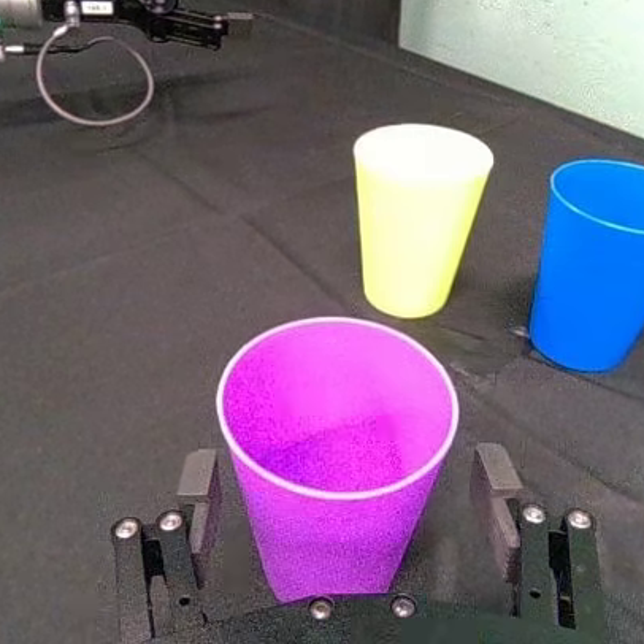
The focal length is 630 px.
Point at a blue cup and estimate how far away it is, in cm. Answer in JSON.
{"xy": [608, 302], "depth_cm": 25.9}
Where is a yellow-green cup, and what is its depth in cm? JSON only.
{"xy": [414, 267], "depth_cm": 29.7}
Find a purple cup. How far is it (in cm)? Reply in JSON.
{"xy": [329, 465], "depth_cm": 20.0}
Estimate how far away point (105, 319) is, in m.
0.314
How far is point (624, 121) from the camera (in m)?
0.795
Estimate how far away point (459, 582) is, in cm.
20.7
